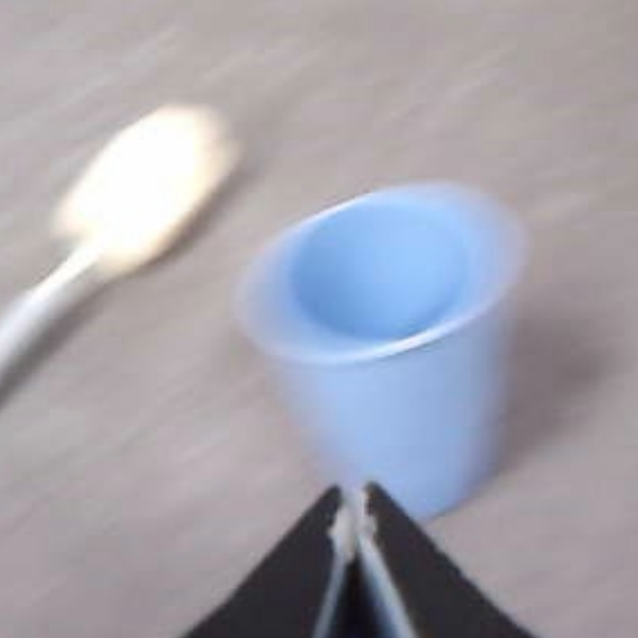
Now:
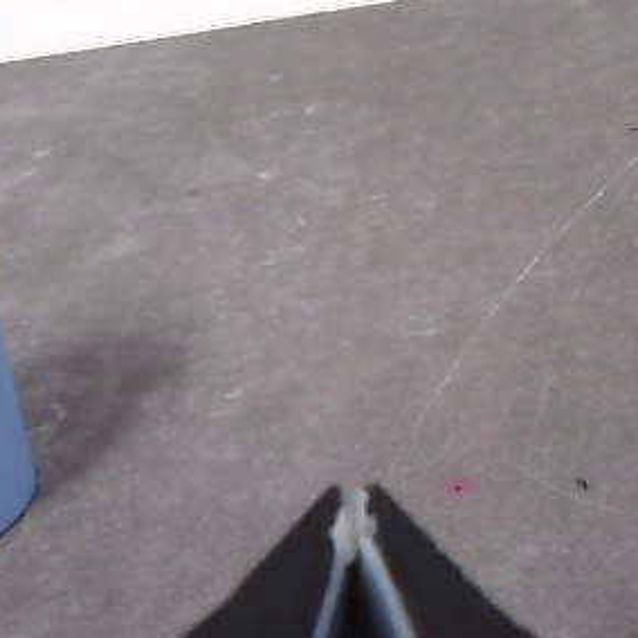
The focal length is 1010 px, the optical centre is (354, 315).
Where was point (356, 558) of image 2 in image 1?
on the gripper
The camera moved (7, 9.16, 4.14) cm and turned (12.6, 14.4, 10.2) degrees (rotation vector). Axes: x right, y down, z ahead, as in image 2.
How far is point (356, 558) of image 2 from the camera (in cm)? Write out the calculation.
Match in image 1: it moves with the camera, so can't triangulate
Depth ≈ 11.1 cm
